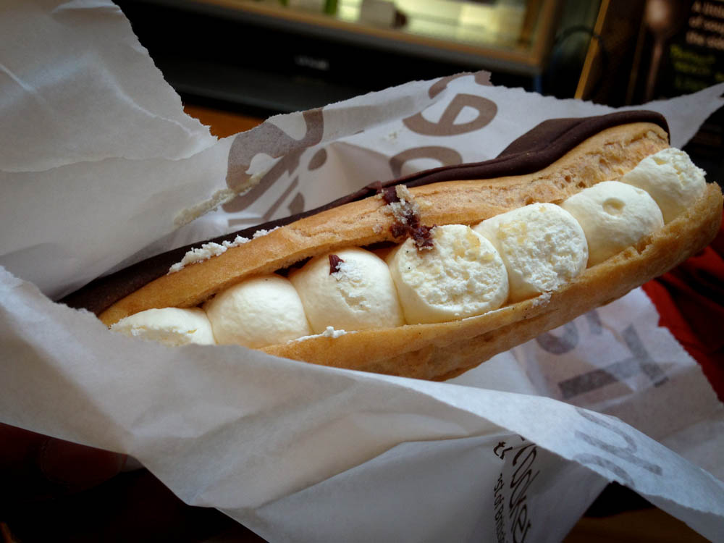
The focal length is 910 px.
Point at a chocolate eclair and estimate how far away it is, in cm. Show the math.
Position in the image: (446, 253)
Edges: (71, 304), (720, 192)
Size in the image = sqrt((720 - 71)**2 + (304 - 192)**2) = 659 px
Real size ~ 14.6 cm
Distance from the camera = focal length * real size / size in the image = 910 * 14.6 / 659 = 20.2 cm
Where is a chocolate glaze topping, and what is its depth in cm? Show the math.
Position in the image: (498, 167)
Edges: (64, 302), (659, 115)
Size in the image = sqrt((659 - 64)**2 + (302 - 115)**2) = 624 px
Real size ~ 14.8 cm
Distance from the camera = focal length * real size / size in the image = 910 * 14.8 / 624 = 21.6 cm
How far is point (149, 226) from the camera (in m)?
0.207
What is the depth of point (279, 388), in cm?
17.2
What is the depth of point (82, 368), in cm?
16.8
